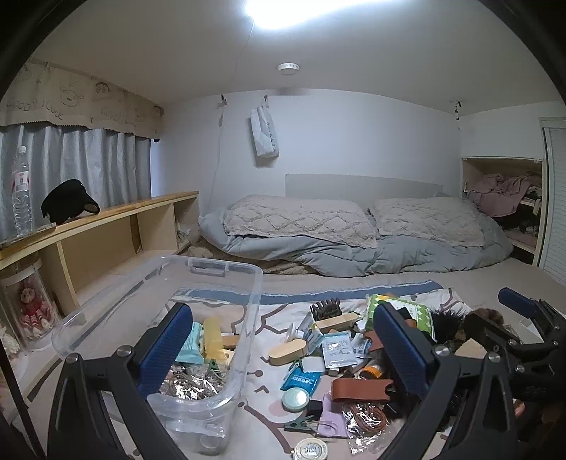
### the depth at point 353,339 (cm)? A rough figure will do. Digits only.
45

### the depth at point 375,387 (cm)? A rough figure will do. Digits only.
29

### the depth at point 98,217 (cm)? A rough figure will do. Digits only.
48

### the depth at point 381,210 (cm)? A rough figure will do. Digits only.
105

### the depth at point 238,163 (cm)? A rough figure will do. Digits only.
124

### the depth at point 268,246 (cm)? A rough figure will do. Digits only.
88

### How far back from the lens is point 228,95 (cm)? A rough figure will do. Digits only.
111

